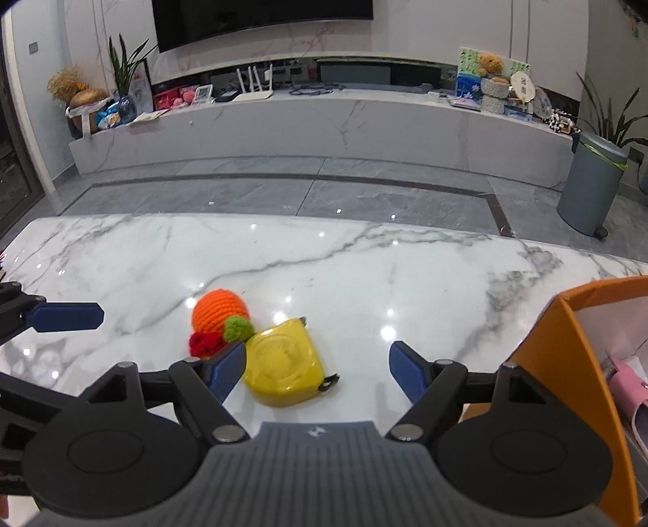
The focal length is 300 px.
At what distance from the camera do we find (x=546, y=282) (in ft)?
0.769

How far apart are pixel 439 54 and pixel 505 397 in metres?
1.616

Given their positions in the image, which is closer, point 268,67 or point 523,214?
point 523,214

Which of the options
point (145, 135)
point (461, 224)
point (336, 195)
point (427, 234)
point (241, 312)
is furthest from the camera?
point (145, 135)

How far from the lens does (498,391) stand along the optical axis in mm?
66

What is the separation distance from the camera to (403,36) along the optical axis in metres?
1.097

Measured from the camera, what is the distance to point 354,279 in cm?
25.5

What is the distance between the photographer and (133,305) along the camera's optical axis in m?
0.246

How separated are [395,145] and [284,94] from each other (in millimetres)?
601

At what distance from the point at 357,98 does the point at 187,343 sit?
1.290 metres

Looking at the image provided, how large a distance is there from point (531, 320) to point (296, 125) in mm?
1363

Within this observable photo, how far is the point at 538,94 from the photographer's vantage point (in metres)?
1.036

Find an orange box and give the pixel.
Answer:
(575,365)

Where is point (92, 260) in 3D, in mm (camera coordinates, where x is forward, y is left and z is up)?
(302, 281, 16)

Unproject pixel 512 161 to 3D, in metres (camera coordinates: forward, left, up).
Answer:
(1.160, -0.916, 0.529)

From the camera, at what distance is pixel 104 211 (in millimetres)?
1257

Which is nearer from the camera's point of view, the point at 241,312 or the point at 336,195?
the point at 241,312

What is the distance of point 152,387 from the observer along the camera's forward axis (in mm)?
78

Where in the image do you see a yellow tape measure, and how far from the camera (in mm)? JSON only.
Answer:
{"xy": [286, 363], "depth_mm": 179}
